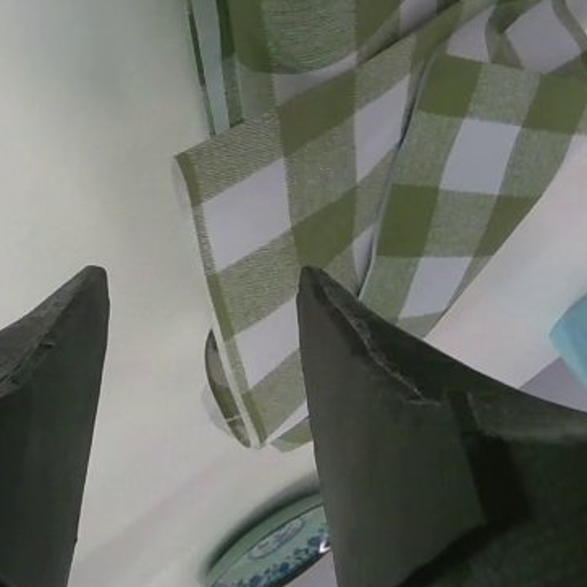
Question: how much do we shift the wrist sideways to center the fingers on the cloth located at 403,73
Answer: Looks like 2.2in right.

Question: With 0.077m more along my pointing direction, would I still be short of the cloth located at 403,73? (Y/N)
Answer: N

